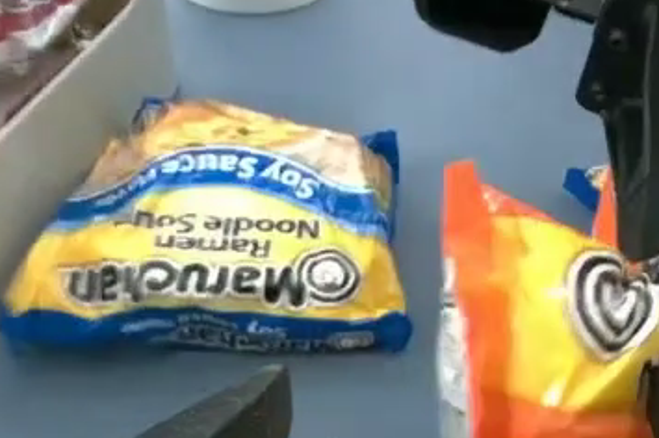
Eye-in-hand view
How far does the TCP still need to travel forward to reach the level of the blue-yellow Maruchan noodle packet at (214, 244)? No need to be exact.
Roughly 10cm

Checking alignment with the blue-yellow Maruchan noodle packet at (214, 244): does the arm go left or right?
Left

